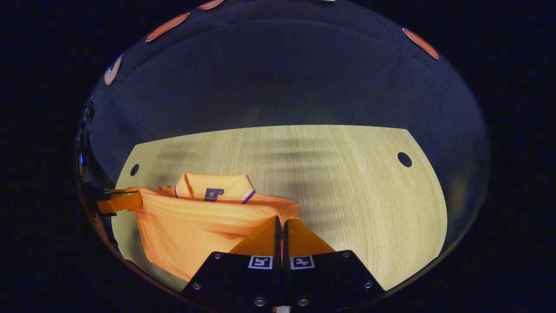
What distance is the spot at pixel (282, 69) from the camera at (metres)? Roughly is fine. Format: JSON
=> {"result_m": 0.20}
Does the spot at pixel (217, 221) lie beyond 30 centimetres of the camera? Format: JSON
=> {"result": false}
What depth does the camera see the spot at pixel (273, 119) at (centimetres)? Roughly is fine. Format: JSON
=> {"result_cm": 33}
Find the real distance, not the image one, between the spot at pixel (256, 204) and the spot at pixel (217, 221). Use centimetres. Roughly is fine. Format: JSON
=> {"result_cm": 7}
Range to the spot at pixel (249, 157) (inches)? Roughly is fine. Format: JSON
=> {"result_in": 11}
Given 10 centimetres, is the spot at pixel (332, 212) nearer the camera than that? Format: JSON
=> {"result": false}
